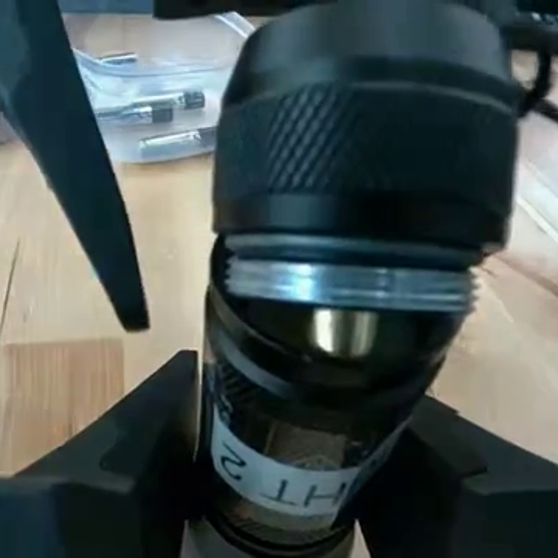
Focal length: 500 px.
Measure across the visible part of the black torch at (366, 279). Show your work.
True span ≈ 2.8 cm
Edges: (211, 270), (473, 286)
Apparent span = √((473 - 211)² + (286 - 270)²) = 262 px
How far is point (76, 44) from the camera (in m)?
0.337
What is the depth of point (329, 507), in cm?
6.9
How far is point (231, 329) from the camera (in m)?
0.057
